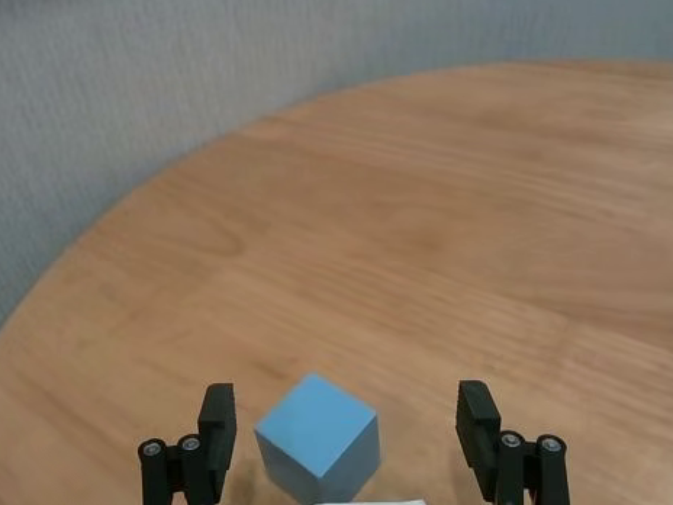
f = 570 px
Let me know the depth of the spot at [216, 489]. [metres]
0.140 m
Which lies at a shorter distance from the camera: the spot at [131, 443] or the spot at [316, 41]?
the spot at [131, 443]
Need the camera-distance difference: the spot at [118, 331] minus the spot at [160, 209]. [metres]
-0.082 m
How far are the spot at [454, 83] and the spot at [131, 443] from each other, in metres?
0.363 m
